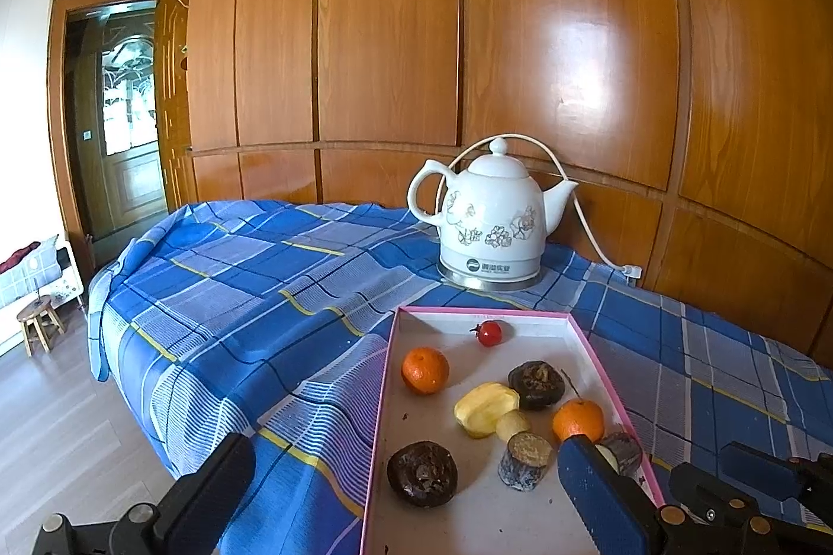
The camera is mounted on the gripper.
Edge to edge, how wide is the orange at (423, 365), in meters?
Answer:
It measures about 0.038 meters.
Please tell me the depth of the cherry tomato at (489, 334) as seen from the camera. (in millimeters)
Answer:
Somewhere near 353 millimeters.
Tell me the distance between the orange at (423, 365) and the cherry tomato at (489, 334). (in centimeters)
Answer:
It's about 9.7 centimeters.
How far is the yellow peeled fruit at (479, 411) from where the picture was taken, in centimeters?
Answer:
About 26.1 centimeters from the camera.
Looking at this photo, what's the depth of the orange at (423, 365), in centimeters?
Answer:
The camera is 28.9 centimeters from the orange at (423, 365).
